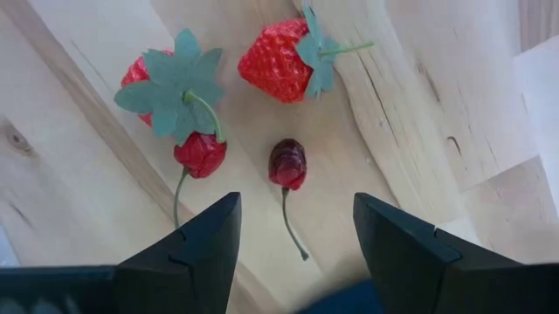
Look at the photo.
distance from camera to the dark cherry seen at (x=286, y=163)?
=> 12.8 cm.
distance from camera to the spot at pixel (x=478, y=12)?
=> 12.7 cm.
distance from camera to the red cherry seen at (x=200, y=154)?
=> 12.6 cm.
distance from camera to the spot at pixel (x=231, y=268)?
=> 8.7 cm.
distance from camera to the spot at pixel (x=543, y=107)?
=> 14.0 cm.
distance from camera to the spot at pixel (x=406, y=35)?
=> 12.9 cm.
